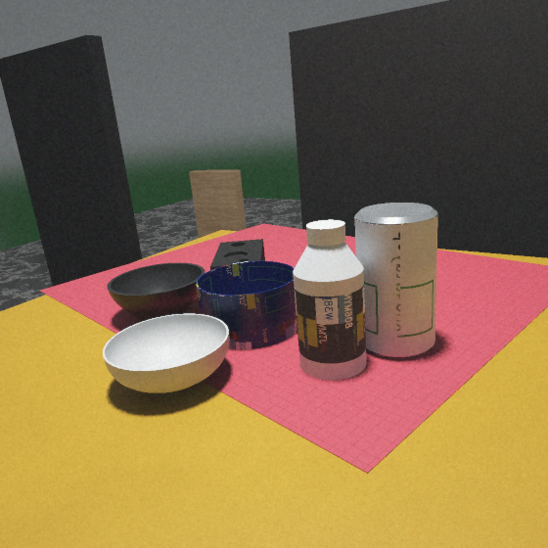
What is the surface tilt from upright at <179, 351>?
58°
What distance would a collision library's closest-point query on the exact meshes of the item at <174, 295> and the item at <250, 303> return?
16mm
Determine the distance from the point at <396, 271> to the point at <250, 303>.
132mm
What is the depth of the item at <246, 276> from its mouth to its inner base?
49mm
